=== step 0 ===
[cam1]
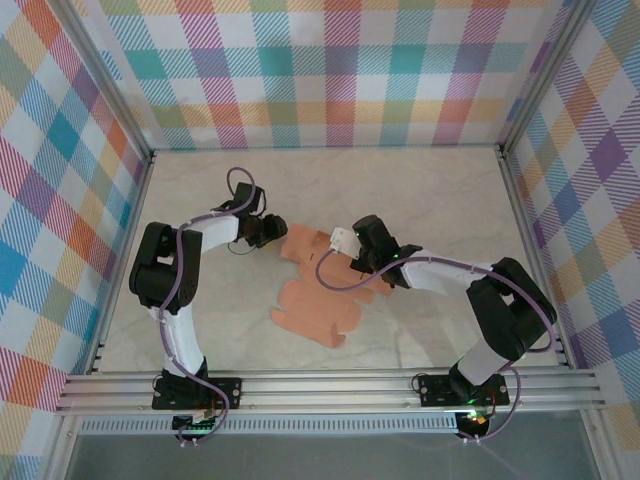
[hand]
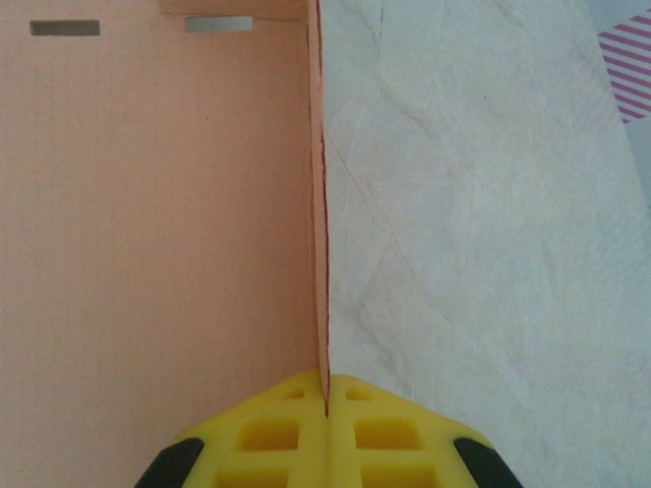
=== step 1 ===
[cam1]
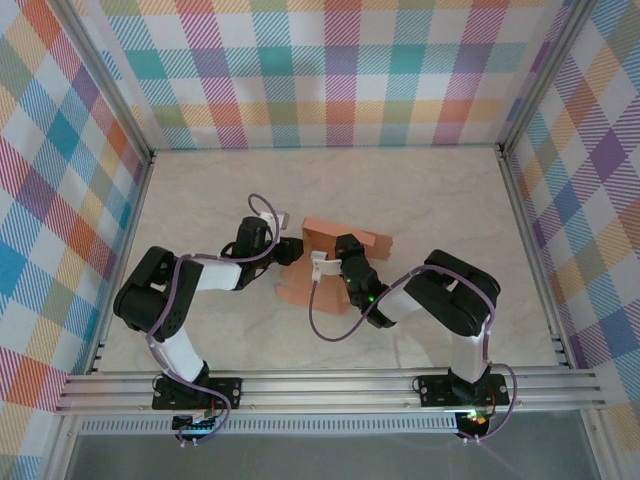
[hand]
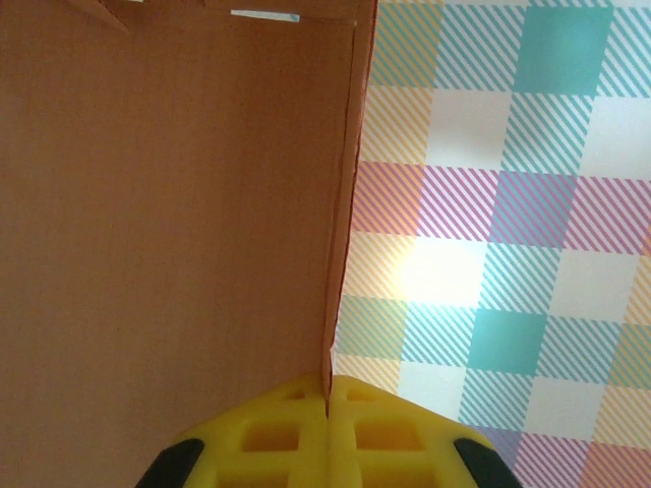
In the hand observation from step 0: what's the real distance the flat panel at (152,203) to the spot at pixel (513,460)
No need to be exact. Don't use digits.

Twenty-four centimetres

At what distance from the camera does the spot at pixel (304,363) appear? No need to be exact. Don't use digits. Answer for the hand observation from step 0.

Fourteen centimetres

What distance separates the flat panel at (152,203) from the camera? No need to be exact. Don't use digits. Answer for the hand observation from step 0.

Thirteen centimetres

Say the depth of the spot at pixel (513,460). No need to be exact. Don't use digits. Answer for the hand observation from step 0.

Twenty-three centimetres

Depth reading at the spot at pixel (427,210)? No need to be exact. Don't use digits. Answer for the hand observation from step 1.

Forty-nine centimetres

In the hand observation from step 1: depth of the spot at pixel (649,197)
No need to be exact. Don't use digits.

Forty-five centimetres

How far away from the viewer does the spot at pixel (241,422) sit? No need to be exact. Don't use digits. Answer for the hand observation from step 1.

Seven centimetres

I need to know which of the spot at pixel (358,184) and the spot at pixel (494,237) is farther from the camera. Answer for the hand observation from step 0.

The spot at pixel (494,237)

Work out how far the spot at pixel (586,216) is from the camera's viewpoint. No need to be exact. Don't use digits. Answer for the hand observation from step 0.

Thirty-one centimetres

